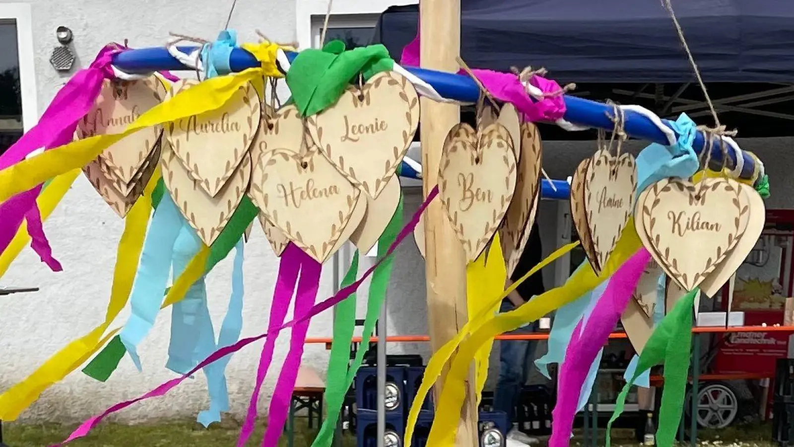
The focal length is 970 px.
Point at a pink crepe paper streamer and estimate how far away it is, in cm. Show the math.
Location: (272, 325)
Endpoints: (242, 445), (295, 245)
Apparent size = √((295 - 242)² + (445 - 245)²) = 207 px
True size ≈ 22.7 cm
Distance = focal length × true size / apparent size = 970 × 22.7 / 207 = 106.4 cm
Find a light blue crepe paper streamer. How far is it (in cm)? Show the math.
Location: (647, 176)
Endpoints: (545, 374), (688, 116)
Apparent size = √((688 - 545)² + (374 - 116)²) = 295 px
True size ≈ 31.9 cm
Distance = focal length × true size / apparent size = 970 × 31.9 / 295 = 104.9 cm
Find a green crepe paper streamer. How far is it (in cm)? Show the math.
Location: (216, 257)
Endpoints: (91, 376), (249, 199)
Apparent size = √((249 - 91)² + (376 - 199)²) = 237 px
True size ≈ 27.6 cm
Distance = focal length × true size / apparent size = 970 × 27.6 / 237 = 113.0 cm
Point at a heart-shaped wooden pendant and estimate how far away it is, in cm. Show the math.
Location: (476, 184)
Endpoints: (472, 260), (484, 128)
Apparent size = √((484 - 472)² + (260 - 128)²) = 133 px
True size ≈ 13.2 cm
Distance = focal length × true size / apparent size = 970 × 13.2 / 133 = 96.3 cm
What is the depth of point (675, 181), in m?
1.027
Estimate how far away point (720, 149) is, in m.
1.088
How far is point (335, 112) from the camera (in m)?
0.939
